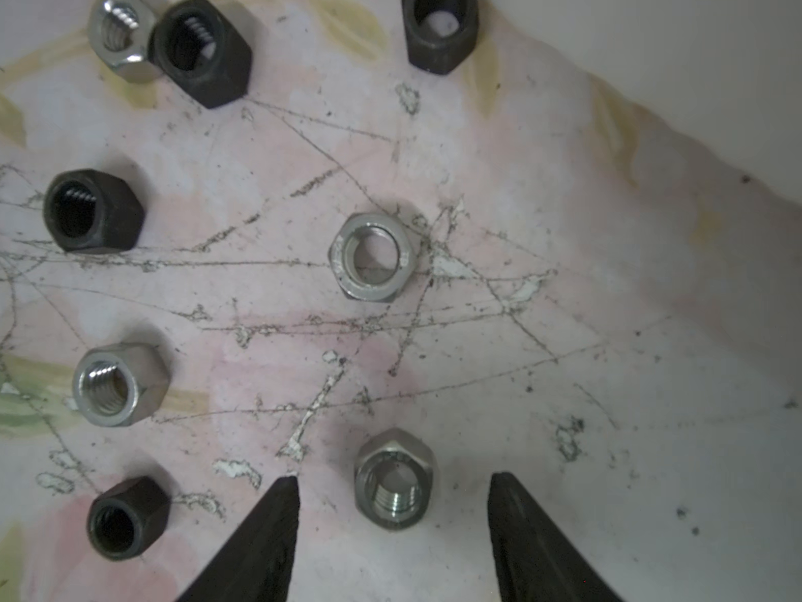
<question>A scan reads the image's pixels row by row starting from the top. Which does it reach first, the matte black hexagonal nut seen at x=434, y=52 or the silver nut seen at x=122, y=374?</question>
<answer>the matte black hexagonal nut</answer>
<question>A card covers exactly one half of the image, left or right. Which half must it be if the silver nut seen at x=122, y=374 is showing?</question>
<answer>right</answer>
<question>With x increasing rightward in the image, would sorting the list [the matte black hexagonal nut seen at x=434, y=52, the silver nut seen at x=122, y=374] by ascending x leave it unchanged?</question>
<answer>no</answer>
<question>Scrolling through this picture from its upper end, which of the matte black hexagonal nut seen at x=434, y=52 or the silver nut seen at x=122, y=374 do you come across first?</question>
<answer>the matte black hexagonal nut</answer>
